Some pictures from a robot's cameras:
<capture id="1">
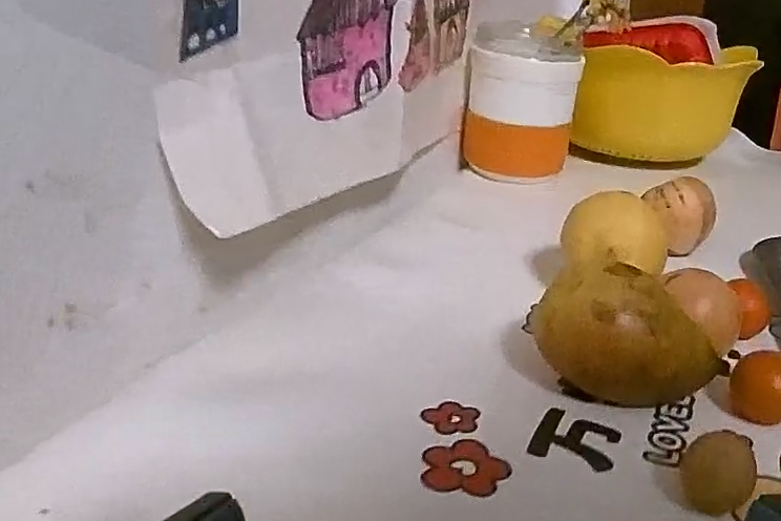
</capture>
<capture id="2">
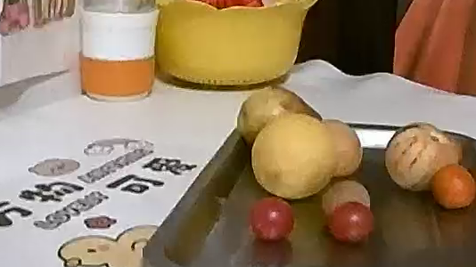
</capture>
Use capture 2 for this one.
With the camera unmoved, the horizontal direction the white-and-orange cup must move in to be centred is right.
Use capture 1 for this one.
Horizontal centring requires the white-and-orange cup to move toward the left.
